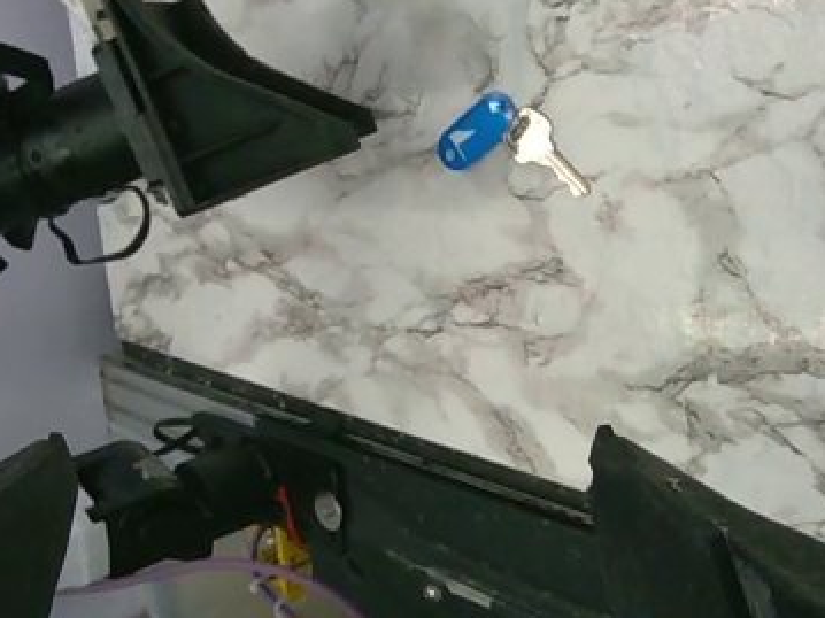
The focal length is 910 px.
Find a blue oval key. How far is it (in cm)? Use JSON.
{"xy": [481, 129], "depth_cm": 44.7}
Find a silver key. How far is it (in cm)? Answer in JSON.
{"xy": [531, 143], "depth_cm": 43.4}
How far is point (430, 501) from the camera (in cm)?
55.5
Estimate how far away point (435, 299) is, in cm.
51.1
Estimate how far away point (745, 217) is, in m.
0.36
